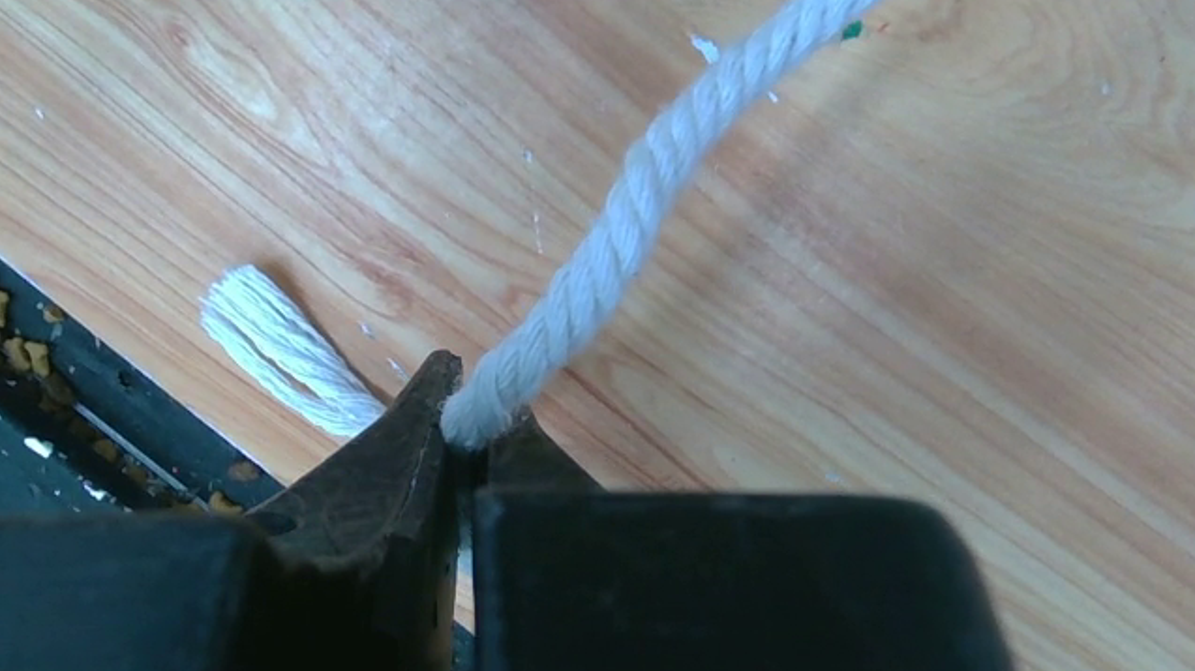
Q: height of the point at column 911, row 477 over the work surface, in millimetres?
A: 0mm
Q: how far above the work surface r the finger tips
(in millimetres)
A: 27mm
